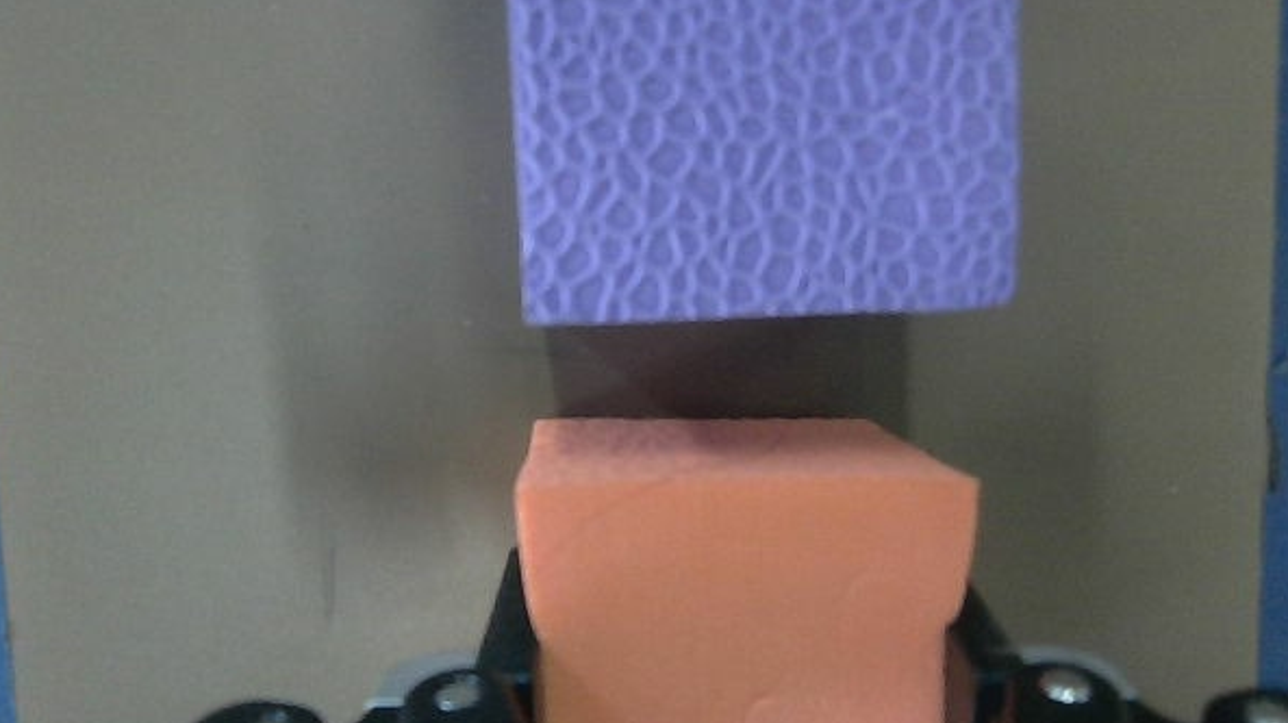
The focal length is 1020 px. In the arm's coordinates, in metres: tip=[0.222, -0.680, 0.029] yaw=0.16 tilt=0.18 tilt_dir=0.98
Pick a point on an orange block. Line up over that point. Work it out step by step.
Orange block: pixel (737, 639)
Where the gripper would land: (731, 598)
Gap right in the picture ~ -0.004 m
Gap up in the picture ~ 0.005 m (measured in the arm's xy plane; from this camera angle, the point appears below the landing spot)
Picture right, in the arm's axes = (cos(yaw), sin(yaw)) = (cos(0.16), sin(0.16)) = (0.987, 0.159)
Picture up, in the arm's axes = (-sin(yaw), cos(yaw)) = (-0.159, 0.987)
Move = gap right * picture right + gap up * picture up = -0.004 * (0.987, 0.159) + 0.005 * (-0.159, 0.987) = (-0.005, 0.004) m
Goal = tip + move = (0.222, -0.680) + (-0.005, 0.004) = (0.217, -0.676) m
Length of the move = sqrt((-0.005)**2 + 0.004**2) = 0.006 m
Lined up before moving (within 0.02 m)? 0.006 < 0.02, so yes
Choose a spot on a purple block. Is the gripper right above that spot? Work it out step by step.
Purple block: pixel (767, 77)
Where the gripper would land: (731, 598)
Gap right in the picture ~ -0.002 m
Gap up in the picture ~ 0.073 m
Picture right, in the arm's axes = (cos(yaw), sin(yaw)) = (cos(0.16), sin(0.16)) = (0.987, 0.159)
Picture up, in the arm's axes = (-sin(yaw), cos(yaw)) = (-0.159, 0.987)
Move = gap right * picture right + gap up * picture up = -0.002 * (0.987, 0.159) + 0.073 * (-0.159, 0.987) = (-0.014, 0.072) m
Goal = tip + move = (0.222, -0.680) + (-0.014, 0.072) = (0.208, -0.608) m
Length of the move = sqrt((-0.014)**2 + 0.072**2) = 0.073 m
Lined up (within 0.02 m)? 0.073 >= 0.02, so no
